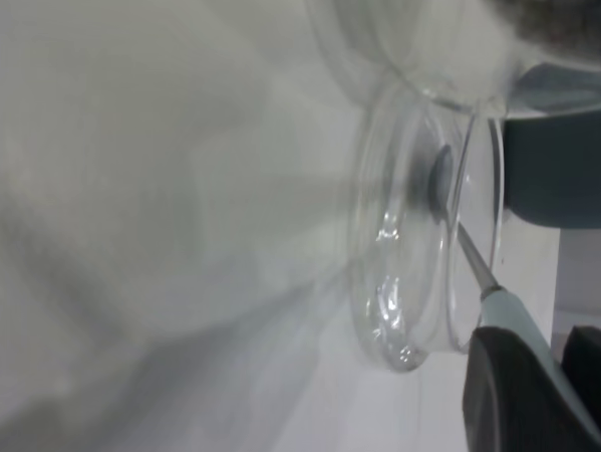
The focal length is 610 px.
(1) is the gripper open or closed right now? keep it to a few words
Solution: closed on a handle
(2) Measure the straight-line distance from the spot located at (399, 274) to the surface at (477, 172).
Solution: roughly 12 centimeters
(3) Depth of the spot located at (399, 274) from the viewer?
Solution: roughly 21 centimeters
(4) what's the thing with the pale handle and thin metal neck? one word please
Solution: spoon
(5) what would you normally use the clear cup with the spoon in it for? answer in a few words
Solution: holding drinks
